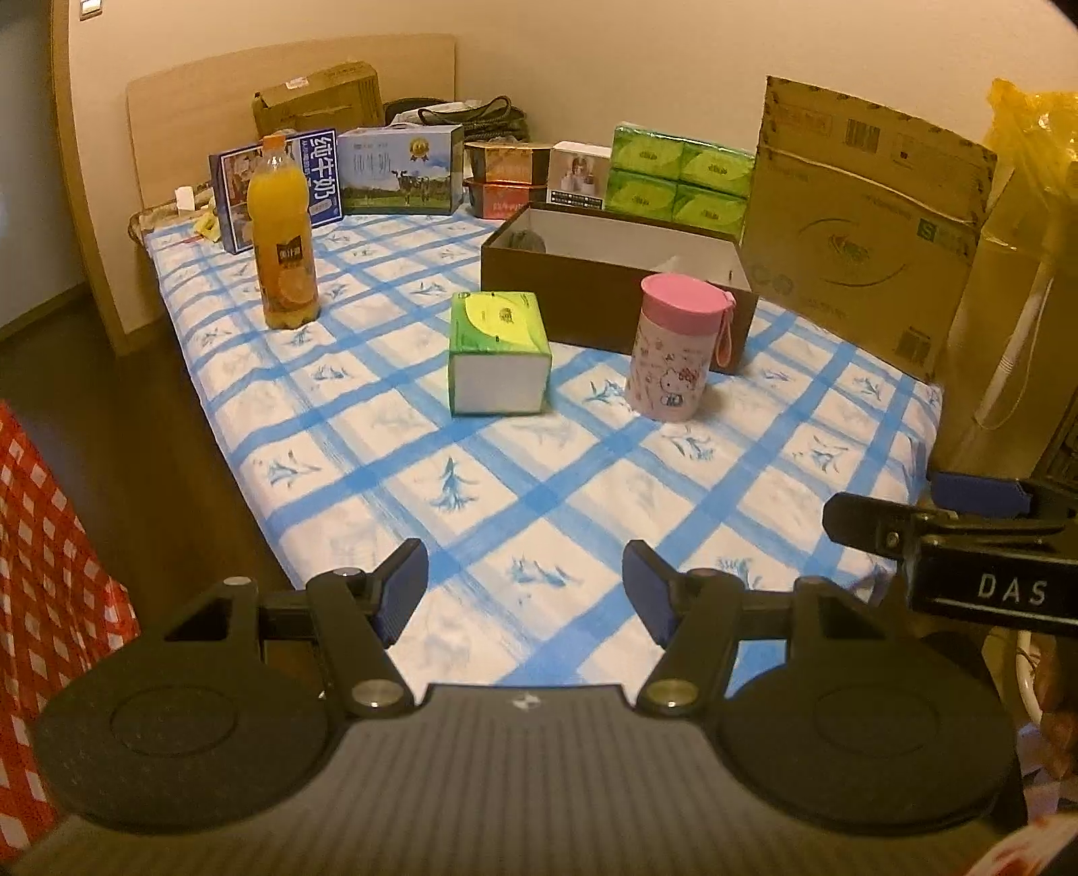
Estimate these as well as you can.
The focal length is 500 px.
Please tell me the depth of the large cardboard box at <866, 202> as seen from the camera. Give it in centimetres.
approx. 58.2 centimetres

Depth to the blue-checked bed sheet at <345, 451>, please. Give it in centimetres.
approx. 46.5 centimetres

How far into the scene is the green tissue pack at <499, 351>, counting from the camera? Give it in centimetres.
approx. 47.4 centimetres

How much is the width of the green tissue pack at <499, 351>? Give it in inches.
approx. 3.8 inches

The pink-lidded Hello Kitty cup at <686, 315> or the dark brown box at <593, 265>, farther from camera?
the dark brown box

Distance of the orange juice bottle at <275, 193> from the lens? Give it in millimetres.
approx. 543 millimetres

